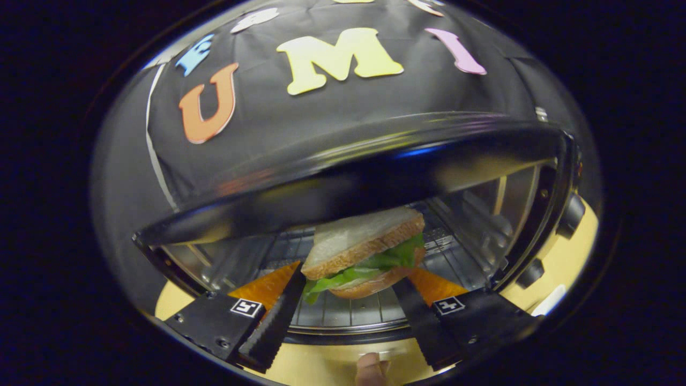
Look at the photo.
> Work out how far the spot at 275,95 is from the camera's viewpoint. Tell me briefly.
Roughly 40.1 centimeters from the viewpoint.
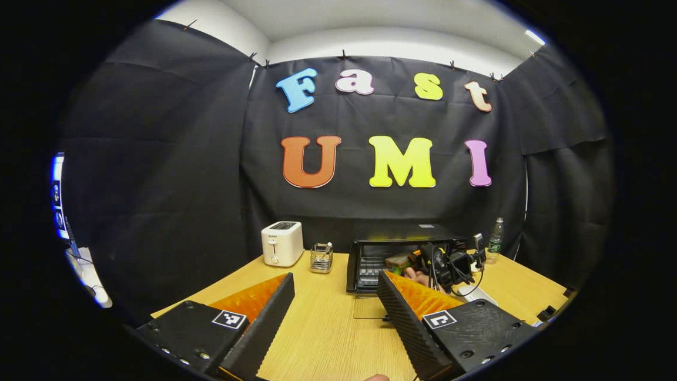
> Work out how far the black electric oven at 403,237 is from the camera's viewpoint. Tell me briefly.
Roughly 44.3 centimeters from the viewpoint.
